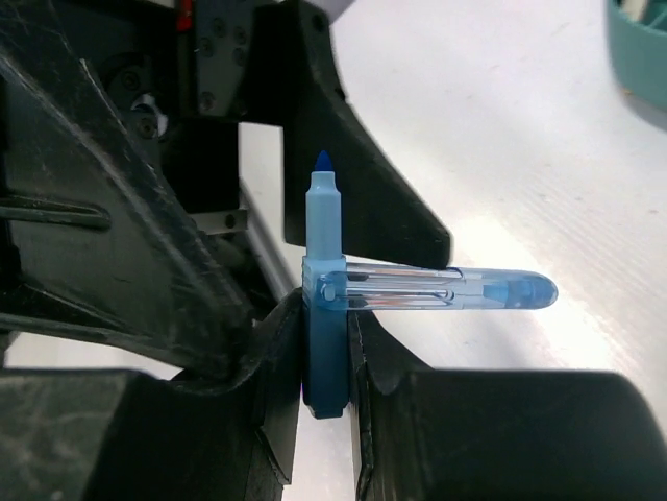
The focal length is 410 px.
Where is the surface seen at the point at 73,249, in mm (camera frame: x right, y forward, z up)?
(-55, 83, 0)

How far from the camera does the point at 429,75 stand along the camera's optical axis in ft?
1.532

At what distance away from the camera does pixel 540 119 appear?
0.374 meters

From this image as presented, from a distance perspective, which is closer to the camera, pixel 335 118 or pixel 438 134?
pixel 335 118

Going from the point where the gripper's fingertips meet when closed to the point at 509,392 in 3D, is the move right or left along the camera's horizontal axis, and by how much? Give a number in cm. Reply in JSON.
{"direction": "right", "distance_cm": 1.9}

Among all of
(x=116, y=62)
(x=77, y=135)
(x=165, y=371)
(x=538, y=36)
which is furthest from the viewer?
(x=165, y=371)

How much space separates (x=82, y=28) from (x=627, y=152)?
0.367 m

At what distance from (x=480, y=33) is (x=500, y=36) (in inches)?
0.99

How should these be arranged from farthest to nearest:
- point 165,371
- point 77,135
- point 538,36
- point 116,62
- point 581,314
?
point 165,371
point 538,36
point 581,314
point 116,62
point 77,135

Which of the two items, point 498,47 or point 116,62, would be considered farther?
point 498,47

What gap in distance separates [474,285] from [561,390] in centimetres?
9.6

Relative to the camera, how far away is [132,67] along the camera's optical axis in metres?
0.136

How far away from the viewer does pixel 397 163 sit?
44.5cm

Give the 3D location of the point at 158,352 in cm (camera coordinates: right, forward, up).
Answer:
(-3.3, 7.2, -1.8)

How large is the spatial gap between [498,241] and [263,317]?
0.264m

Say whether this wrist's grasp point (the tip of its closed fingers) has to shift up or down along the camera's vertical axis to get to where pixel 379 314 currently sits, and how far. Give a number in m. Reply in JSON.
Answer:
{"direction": "down", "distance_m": 0.045}

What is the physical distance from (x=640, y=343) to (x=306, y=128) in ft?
0.889

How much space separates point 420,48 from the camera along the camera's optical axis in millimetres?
490

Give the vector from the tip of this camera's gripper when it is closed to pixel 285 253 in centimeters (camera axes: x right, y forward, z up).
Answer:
(-6.3, 34.0, 1.3)

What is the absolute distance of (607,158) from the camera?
33.1 cm

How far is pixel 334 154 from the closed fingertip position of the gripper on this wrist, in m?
0.054

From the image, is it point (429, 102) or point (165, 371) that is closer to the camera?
point (429, 102)

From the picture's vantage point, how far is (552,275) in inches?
12.64

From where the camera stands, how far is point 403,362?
8.3cm

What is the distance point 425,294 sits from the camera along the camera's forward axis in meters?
0.123

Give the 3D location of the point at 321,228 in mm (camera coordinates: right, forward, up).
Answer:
(-6, 117, 6)

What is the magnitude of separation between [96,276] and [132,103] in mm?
82
